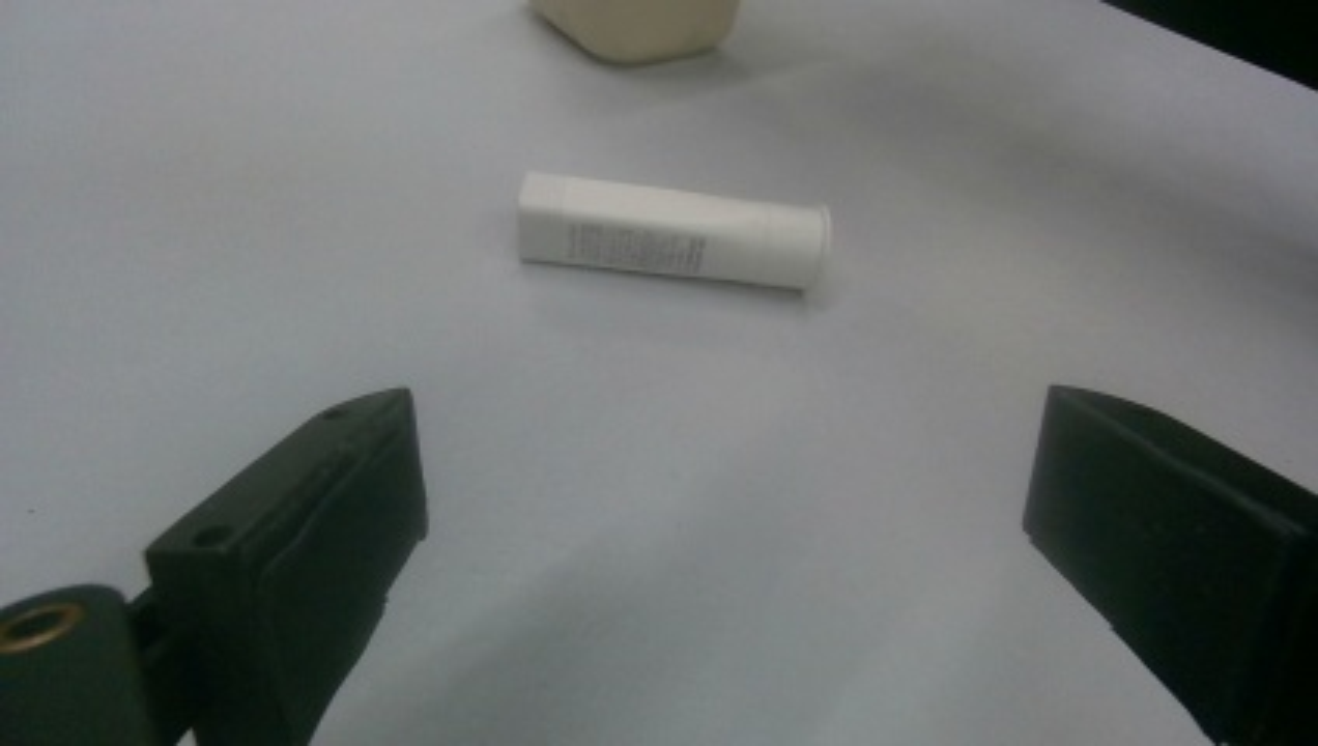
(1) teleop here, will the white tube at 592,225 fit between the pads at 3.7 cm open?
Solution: Yes
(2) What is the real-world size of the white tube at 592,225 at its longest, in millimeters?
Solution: 86 mm
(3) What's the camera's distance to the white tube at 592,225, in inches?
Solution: 7.4 in
